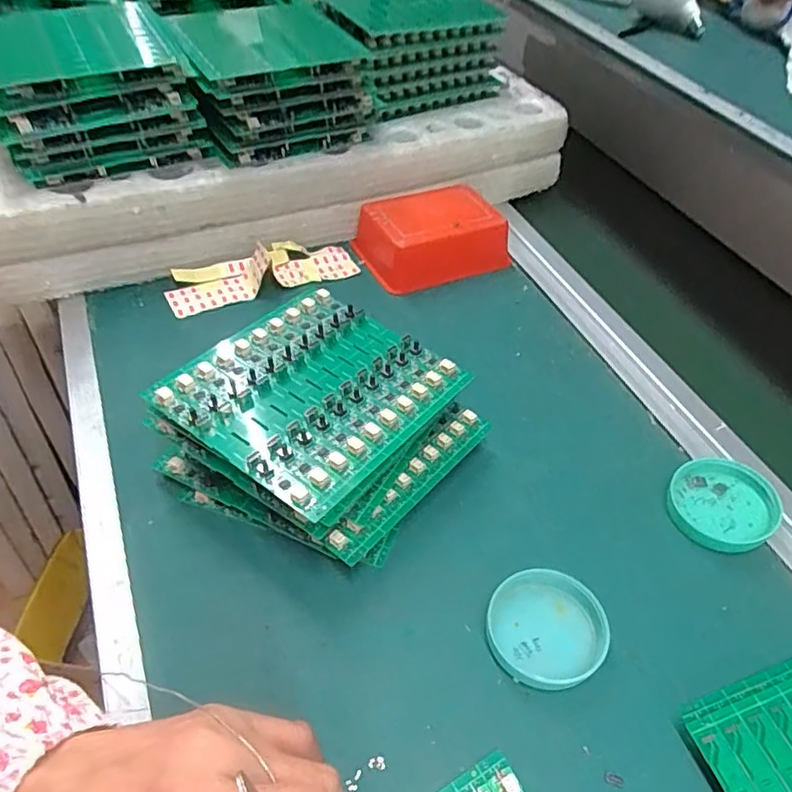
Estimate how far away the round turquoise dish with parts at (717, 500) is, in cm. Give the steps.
Opposite edges: (666, 506), (781, 506)
Actual size ≈ 7.6 cm
Size in pixels = 781 − 666 = 115 px
Focal length ≈ 570 px
Distance = focal length × actual size / size in pixels = 570 × 7.6 / 115 = 37.7 cm
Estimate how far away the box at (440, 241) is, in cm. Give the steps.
Opposite edges: (355, 254), (508, 224)
Actual size ≈ 14.2 cm
Size in pixels = √((508 − 355)² + (254 − 224)²) = 156 px
Distance = focal length × actual size / size in pixels = 570 × 14.2 / 156 = 51.9 cm
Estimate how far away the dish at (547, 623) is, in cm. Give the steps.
Opposite edges: (485, 632), (610, 632)
Actual size ≈ 6.9 cm
Size in pixels = 610 − 485 = 125 px
Distance = focal length × actual size / size in pixels = 570 × 6.9 / 125 = 31.5 cm
